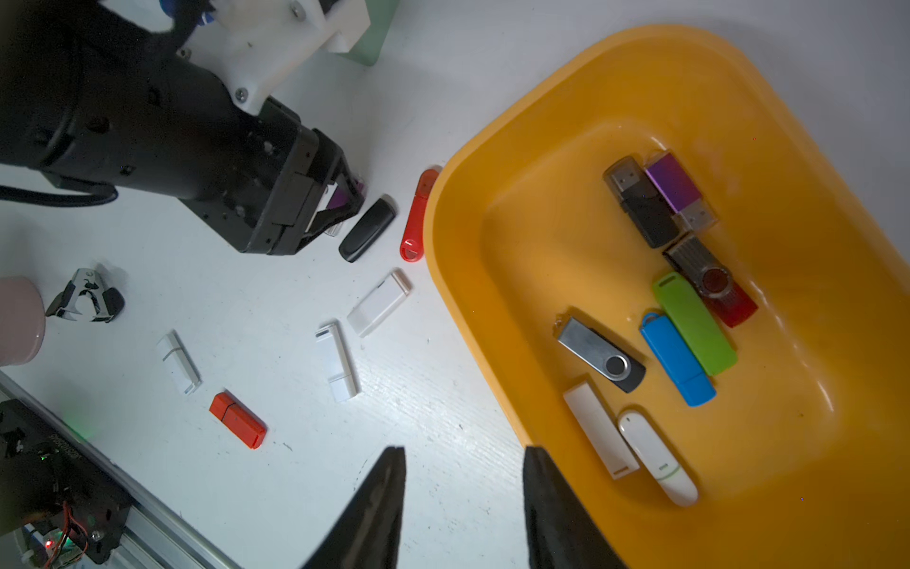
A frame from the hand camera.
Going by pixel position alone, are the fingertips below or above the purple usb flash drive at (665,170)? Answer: Below.
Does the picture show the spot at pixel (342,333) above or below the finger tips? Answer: Above.
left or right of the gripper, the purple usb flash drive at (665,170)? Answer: Right.
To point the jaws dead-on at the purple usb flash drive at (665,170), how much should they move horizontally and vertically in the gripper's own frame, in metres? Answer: Right 0.122 metres, up 0.059 metres.
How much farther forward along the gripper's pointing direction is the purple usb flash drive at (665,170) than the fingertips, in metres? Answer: Approx. 0.133 metres.
